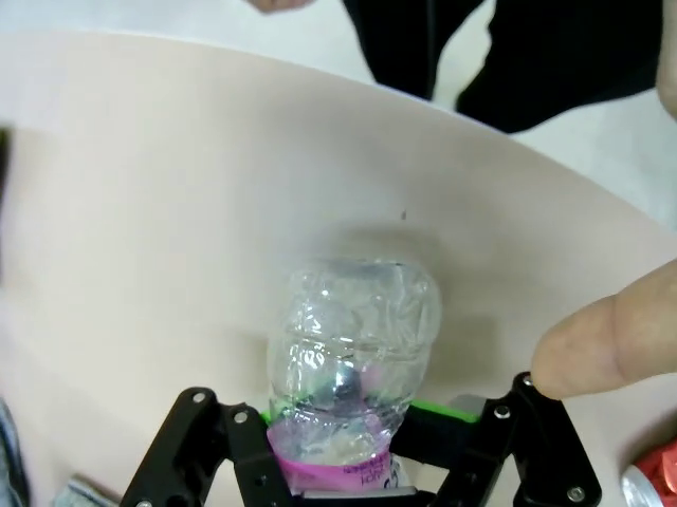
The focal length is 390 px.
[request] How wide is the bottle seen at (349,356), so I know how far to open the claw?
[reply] 4.5 cm.
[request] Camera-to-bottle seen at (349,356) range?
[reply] 10.4 cm.
